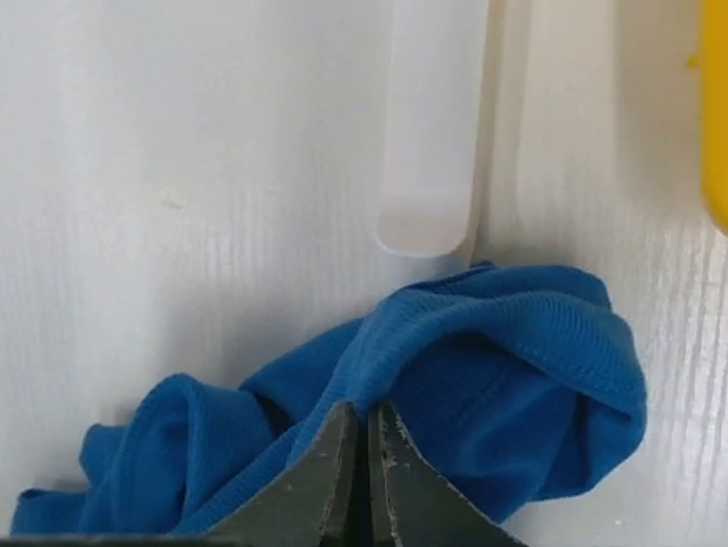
Question: Estimate the depth separation of the point at x=392, y=144 relative to the point at x=623, y=366. No need to be exact. Don't use digits.
Answer: Five centimetres

Question: Depth reading at the point at x=60, y=107? No need to be exact. Don't use digits.
Answer: Twenty-six centimetres

Question: What is the distance between the camera and the point at x=472, y=34? No need to be exact. Don't use digits.
Answer: Twenty centimetres

Question: How far does the camera sit from the point at x=372, y=382? No need to be exact. Don't use digits.
Answer: Fourteen centimetres

Question: From this vantage point, how far off is the point at x=297, y=401? No need to be exact. Don't use digits.
Answer: Twenty centimetres

Question: Need depth of the point at x=229, y=35 from the camera. No need to be exact. Don't use digits.
Answer: Twenty-four centimetres

